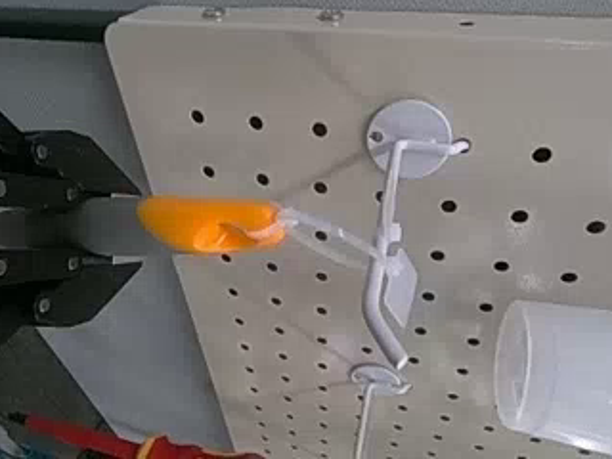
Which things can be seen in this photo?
A black gripper, an orange object, a pegboard, white hooks, a translucent container and a red-handled tool.
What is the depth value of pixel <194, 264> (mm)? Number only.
256
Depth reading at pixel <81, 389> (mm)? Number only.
572
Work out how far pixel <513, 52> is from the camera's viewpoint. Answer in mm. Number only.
138
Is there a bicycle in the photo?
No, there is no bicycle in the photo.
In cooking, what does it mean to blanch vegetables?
It means boiling them briefly and then cooling them quickly, usually in ice water.
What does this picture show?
A black gripper holds an orange object, with a clear strip running from it to a white hook on a pale pegboard.
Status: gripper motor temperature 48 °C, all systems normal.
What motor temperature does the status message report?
The gripper motor temperature is 48 °C.
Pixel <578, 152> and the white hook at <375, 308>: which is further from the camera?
pixel <578, 152>
